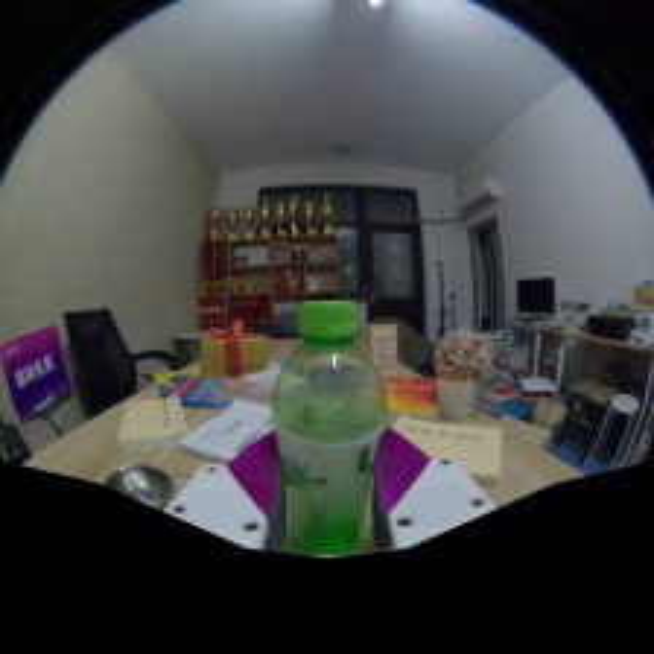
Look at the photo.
The estimated distance from the spot at pixel x=255, y=208 to the black office chair at pixel x=112, y=357 is 2.64 metres.
Of the black office chair at pixel x=112, y=357 and the spot at pixel x=442, y=124, the one nearer the lens is the black office chair at pixel x=112, y=357.
The range from the camera to the spot at pixel x=118, y=258 is 1.37 metres.
